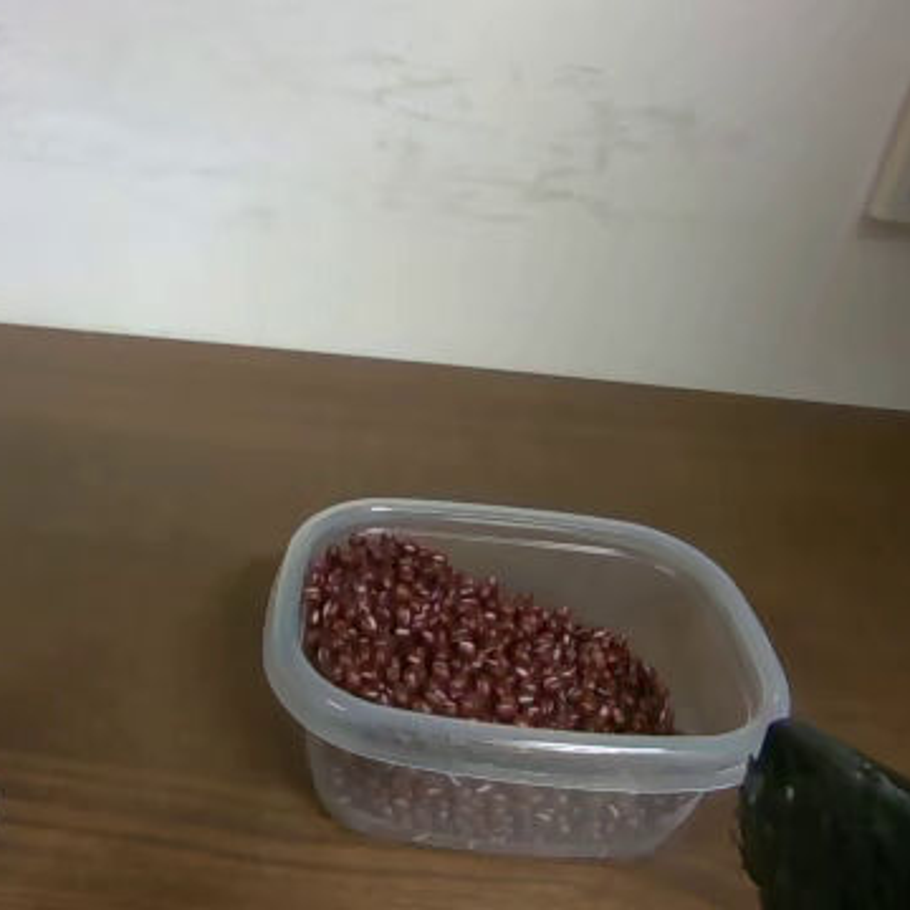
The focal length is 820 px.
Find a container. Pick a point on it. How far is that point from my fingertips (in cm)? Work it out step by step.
Where the fingertips would meet: at (362, 753), depth ≈ 9.5 cm
Container: at (441, 782), depth ≈ 24.4 cm
Forward = object depth - fingertip depth = 24.4 - 9.5 = 14.9 cm
Right of the fingertips ≈ 2.3 cm
Down from the fingertips ≈ 6.3 cm
Straight-line distance = √(forward² + right² + down²) = √(14.9² + 2.3² + 6.3²) = 16.3 cm
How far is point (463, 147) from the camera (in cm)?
55.8
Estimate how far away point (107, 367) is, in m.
0.571
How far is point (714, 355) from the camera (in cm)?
62.3
